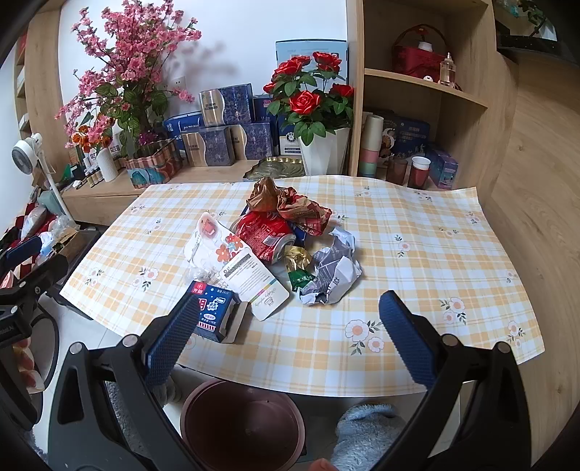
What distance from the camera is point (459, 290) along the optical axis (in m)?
0.346

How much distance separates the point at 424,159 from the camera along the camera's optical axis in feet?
2.062

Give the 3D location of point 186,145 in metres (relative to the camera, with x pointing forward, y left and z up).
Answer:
(0.848, 0.452, 0.380)

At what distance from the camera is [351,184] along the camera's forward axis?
655mm

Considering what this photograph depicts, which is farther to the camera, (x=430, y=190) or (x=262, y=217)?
(x=430, y=190)

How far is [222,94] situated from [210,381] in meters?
0.916

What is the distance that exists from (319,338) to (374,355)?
0.294ft

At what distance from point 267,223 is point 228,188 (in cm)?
31.3

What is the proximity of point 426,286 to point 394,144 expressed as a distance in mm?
652

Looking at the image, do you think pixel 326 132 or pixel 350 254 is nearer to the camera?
pixel 350 254

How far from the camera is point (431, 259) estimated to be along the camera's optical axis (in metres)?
0.416

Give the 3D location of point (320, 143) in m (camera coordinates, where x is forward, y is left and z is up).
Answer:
(0.617, -0.089, 0.261)

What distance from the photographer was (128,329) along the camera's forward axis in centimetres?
31.0

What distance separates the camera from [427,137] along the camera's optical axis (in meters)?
0.744

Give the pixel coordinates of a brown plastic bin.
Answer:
(241, 424)

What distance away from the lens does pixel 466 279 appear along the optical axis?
36.3 centimetres

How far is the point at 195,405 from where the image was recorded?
0.348 m

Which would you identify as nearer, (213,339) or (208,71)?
(213,339)
